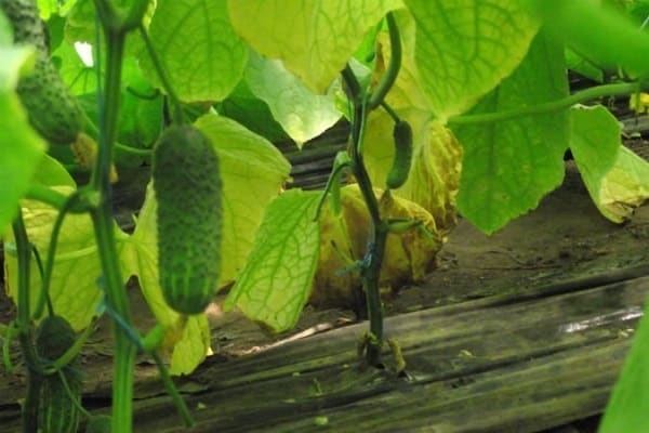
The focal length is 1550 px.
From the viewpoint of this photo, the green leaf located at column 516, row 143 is one hundred fifteen centimetres away.
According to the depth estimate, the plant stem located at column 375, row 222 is one hundred ten centimetres from the camera.
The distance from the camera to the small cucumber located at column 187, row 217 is eighty centimetres.
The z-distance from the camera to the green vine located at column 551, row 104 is one hundred six centimetres.
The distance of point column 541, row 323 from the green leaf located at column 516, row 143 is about seventeen centimetres.
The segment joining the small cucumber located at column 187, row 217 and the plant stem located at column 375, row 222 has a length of thirty-two centimetres.
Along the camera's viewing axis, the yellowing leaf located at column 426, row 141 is one hundred eighteen centimetres out.
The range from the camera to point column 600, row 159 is one hundred twenty-one centimetres.
